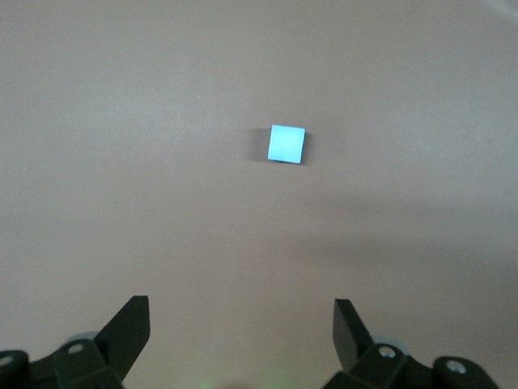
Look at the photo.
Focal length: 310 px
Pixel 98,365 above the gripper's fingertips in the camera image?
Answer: no
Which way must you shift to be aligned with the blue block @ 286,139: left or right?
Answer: right
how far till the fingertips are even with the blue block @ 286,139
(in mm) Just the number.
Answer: 410
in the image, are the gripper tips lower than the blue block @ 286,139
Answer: yes
